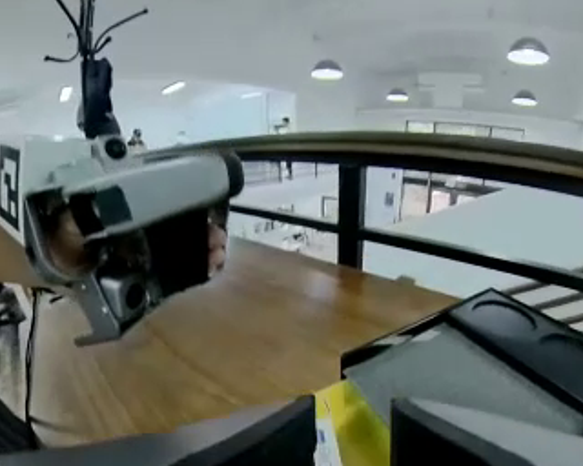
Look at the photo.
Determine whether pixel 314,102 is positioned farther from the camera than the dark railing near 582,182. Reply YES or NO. YES
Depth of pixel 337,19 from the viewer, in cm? Approximately 446.4 centimetres.
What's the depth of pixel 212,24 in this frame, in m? Maybe 4.826 metres.
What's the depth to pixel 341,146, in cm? Somewhere near 53.6 centimetres.
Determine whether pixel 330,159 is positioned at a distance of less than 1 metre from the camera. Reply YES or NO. YES
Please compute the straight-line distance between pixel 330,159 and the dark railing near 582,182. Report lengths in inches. It comes to 18.5 inches.
